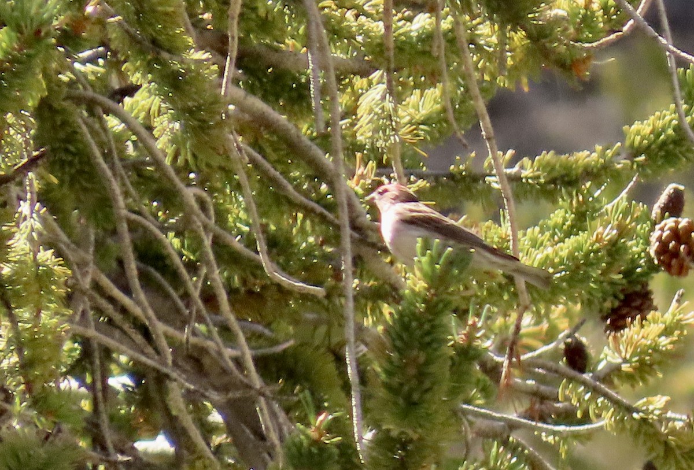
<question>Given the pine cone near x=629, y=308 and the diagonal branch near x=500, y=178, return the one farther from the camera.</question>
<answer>pine cone</answer>
